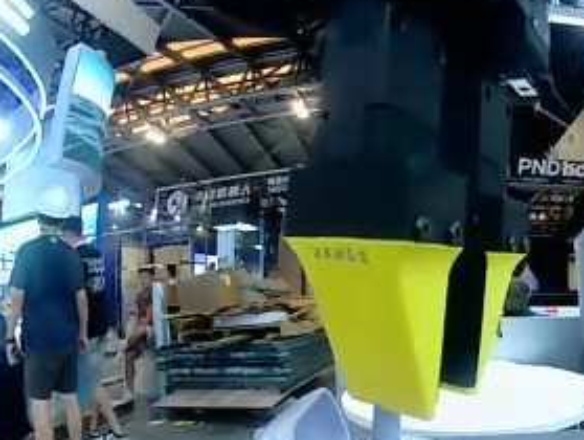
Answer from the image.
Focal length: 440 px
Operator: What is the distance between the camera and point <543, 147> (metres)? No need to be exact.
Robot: Approximately 5.1 m.
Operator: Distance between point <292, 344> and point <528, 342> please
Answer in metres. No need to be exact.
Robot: Approximately 1.9 m.
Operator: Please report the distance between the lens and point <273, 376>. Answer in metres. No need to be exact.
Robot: Approximately 2.8 m.
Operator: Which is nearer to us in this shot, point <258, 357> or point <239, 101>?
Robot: Point <258, 357>.
